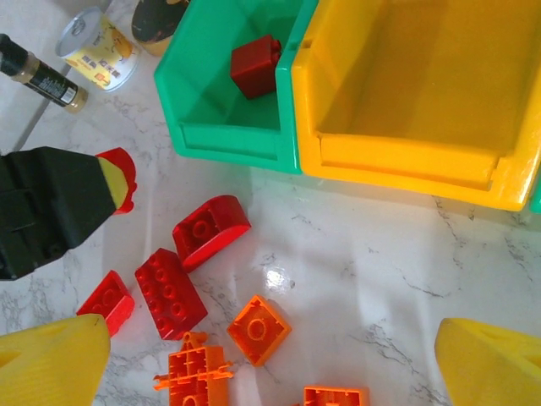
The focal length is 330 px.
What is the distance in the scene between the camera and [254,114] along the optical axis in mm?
294

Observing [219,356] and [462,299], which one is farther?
[219,356]

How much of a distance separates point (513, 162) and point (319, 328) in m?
0.137

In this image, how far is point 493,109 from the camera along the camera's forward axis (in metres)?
0.202

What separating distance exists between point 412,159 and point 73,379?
0.170 m

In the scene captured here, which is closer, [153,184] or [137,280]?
[137,280]

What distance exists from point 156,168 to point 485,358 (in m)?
0.313

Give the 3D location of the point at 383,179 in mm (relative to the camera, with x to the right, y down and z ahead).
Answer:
(64, -15, 189)

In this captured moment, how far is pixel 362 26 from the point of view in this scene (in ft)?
0.722

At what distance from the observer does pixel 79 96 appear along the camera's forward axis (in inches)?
17.34

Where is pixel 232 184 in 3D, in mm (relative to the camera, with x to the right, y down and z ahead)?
(-32, -18, 280)

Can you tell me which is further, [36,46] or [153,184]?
[36,46]

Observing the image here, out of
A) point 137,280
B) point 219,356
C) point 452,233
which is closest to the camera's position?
point 452,233

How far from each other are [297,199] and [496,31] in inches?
6.83

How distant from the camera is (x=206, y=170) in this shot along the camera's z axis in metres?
0.300

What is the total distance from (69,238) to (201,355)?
108 millimetres

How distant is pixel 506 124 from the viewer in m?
0.195

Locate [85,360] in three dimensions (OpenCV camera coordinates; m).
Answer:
(-0.047, 0.039, 0.084)

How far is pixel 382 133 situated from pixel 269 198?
95 mm

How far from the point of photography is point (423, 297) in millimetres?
187

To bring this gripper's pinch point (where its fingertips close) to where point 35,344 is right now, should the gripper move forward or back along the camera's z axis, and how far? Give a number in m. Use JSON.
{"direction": "back", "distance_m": 0.021}

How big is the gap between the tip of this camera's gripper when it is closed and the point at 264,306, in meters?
0.123

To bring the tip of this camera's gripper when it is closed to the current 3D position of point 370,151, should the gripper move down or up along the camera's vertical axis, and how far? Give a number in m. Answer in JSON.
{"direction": "up", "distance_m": 0.066}

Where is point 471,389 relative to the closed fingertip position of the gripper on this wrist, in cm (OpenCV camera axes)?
(4.7, 0.8, -1.5)

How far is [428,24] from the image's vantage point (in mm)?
244

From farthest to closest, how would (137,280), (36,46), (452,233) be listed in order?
(36,46) > (137,280) > (452,233)

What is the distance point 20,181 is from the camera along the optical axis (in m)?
0.174
